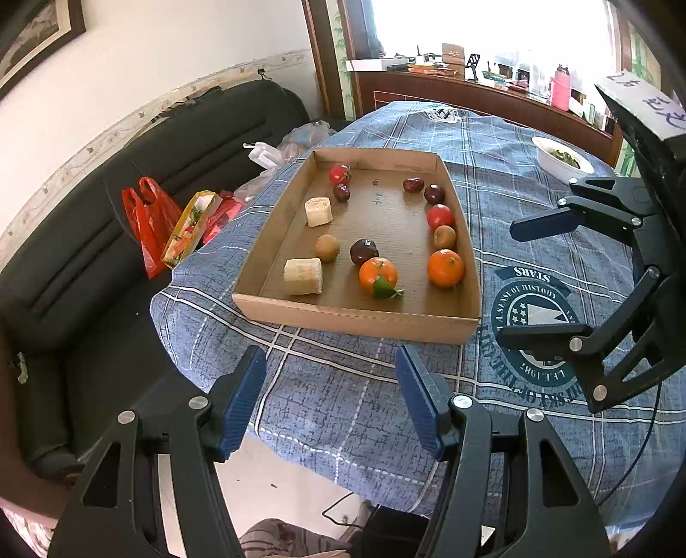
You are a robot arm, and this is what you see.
Checking: how far is the cardboard tray near (x=356, y=316) from my camera right now in cm? Digits only. -> 18.9
farther from camera: the kiwi near (x=445, y=236) than the leafy tangerine near (x=378, y=276)? -> yes
How far is the red date near (x=413, y=185) from where the picture was taken in cm? Digits only. -> 33.5
hey which is further back, the dark plum near (x=434, y=193) or the point at (x=329, y=289) -> dark plum near (x=434, y=193)
what's the real distance the small cherry tomato near (x=340, y=174) to the red date near (x=413, y=185)
Use cm. Digits only. -> 10.3
What's the range from the camera to the bench near (x=352, y=386) in cm? Digits only. -> 18.7
Give me the range from the camera to the point at (x=332, y=292). Use cm. Digits only. -> 24.9
Report the depth value at the small cherry tomato near (x=340, y=174). Use cm. Digits only. -> 35.0
